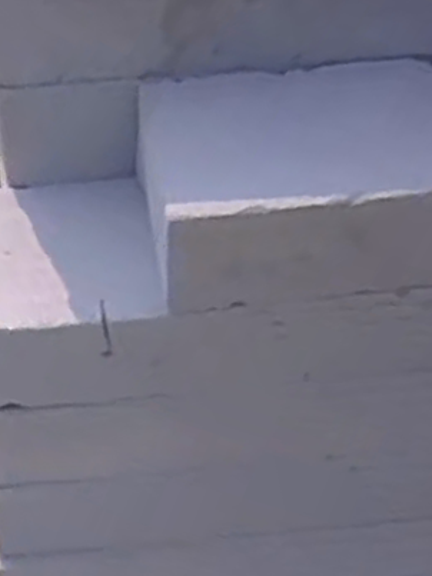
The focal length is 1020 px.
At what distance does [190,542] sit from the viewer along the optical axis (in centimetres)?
102.3

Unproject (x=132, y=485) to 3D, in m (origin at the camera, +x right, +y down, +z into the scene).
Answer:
(-0.079, 0.188, 0.955)

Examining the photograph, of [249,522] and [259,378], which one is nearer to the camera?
[259,378]

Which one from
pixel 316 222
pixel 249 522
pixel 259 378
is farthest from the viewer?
pixel 249 522

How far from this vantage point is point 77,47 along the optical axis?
902 millimetres

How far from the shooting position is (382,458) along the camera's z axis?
0.973 m

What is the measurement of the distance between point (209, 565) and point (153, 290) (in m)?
0.359

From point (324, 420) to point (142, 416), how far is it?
0.542 ft

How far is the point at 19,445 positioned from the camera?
90.2 cm

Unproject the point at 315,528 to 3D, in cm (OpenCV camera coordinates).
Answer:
(10.0, 24.3, 102.9)

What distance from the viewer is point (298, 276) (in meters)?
0.819

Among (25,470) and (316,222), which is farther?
(25,470)

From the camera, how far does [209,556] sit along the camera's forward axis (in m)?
1.040

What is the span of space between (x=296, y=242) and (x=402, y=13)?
0.773 ft

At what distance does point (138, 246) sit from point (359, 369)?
0.217 m

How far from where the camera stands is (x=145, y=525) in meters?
0.991

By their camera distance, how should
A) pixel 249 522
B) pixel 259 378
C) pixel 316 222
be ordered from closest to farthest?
pixel 316 222
pixel 259 378
pixel 249 522

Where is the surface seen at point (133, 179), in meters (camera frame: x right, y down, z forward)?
(-0.076, -0.099, 0.947)

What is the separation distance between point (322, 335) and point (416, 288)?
8.4cm

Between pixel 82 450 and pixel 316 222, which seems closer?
pixel 316 222

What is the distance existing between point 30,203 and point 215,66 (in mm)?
206

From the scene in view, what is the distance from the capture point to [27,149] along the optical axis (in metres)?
0.950

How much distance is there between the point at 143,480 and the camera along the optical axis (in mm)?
954
